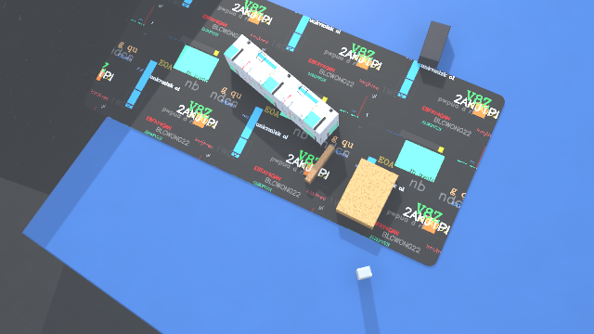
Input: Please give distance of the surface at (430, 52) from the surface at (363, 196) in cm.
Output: 22.3 centimetres
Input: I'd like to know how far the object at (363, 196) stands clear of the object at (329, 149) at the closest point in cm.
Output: 4.0 centimetres
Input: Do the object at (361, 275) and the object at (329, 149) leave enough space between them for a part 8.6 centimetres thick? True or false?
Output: true
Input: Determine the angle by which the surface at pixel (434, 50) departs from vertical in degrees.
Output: 90 degrees
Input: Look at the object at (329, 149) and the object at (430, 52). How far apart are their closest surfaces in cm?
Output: 17.3 centimetres
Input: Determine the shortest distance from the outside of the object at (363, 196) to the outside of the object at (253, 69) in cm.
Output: 5.7 centimetres
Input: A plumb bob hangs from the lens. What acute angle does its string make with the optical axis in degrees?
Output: 14 degrees
